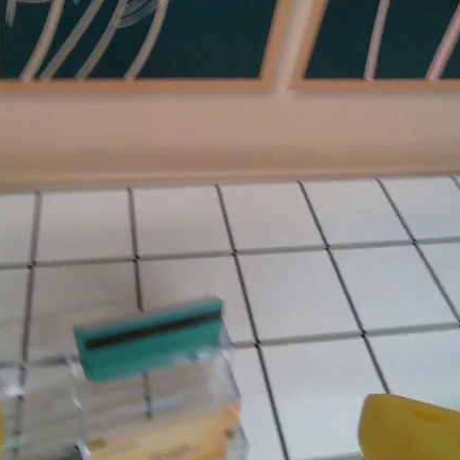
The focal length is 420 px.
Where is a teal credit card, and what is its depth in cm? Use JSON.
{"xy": [129, 347], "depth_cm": 25.2}
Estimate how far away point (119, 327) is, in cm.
24.4
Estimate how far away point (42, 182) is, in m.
0.474
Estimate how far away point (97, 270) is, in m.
0.408
